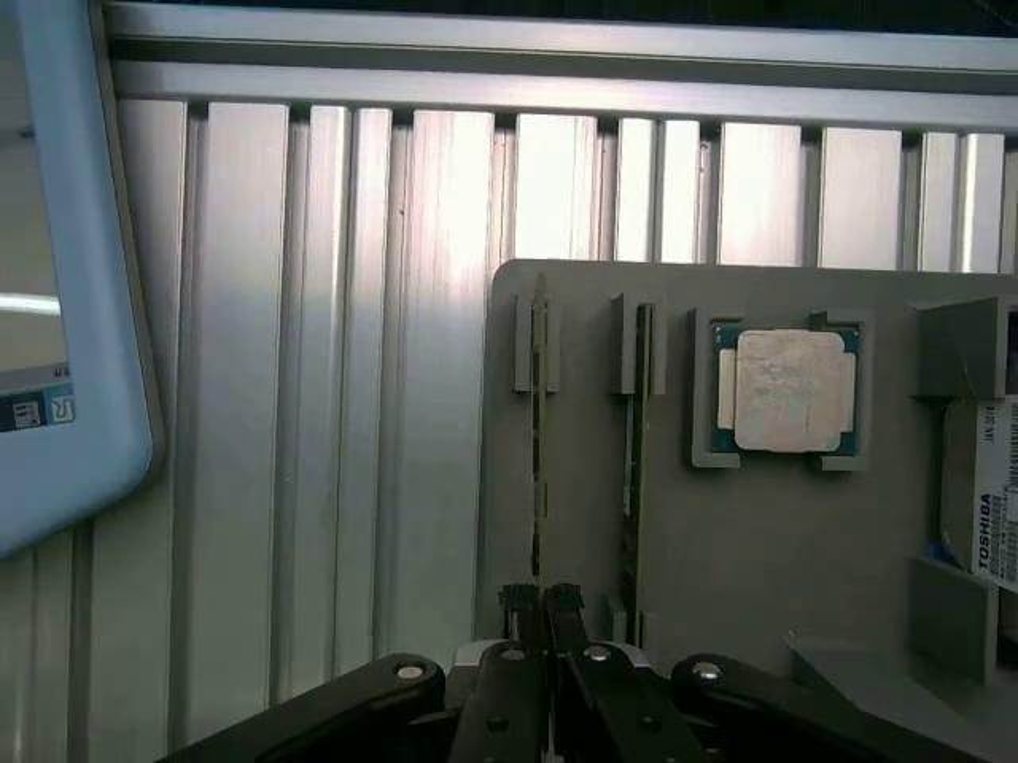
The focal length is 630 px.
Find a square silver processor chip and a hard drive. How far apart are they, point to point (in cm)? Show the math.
Square silver processor chip: pixel (788, 391), depth ≈ 22.2 cm
Hard drive: pixel (986, 493), depth ≈ 20.6 cm
Gap across the image ≈ 6.9 cm
Depth gap = 22.2 - 20.6 = 1.6 cm
Straight-line distance = √(gap across the image² + depth gap²) = √(6.9² + 1.6²) = 7.1 cm
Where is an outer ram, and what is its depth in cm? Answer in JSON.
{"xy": [540, 477], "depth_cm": 23.1}
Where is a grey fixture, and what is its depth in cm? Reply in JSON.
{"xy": [765, 558], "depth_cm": 23.5}
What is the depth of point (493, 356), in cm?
23.9
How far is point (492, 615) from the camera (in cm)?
23.9
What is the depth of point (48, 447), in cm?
20.6
